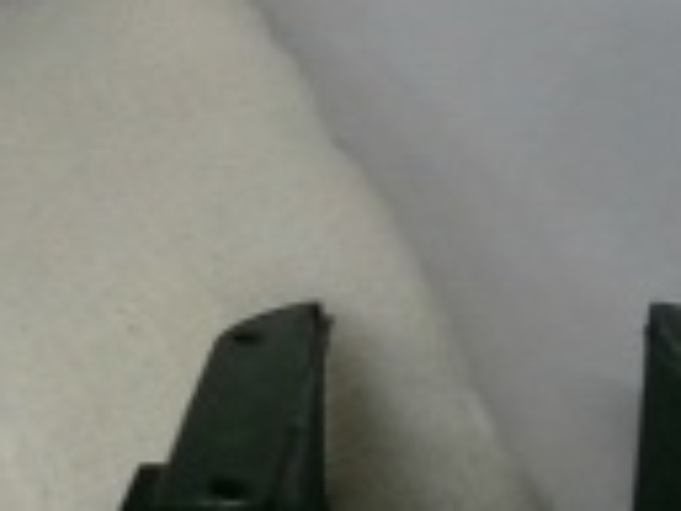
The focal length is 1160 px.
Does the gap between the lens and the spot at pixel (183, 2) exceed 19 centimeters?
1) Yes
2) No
2) No

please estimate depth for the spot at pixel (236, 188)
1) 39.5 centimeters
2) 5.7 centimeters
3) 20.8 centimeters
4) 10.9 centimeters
4) 10.9 centimeters

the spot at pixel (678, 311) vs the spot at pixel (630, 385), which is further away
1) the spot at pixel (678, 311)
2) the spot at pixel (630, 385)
2) the spot at pixel (630, 385)

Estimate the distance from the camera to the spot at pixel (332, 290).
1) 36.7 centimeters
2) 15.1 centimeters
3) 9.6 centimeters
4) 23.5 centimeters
3) 9.6 centimeters

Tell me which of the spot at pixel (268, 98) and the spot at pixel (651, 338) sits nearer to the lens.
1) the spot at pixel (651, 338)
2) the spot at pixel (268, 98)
1) the spot at pixel (651, 338)

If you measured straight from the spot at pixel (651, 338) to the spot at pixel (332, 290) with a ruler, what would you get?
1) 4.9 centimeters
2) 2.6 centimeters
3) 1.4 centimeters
2) 2.6 centimeters

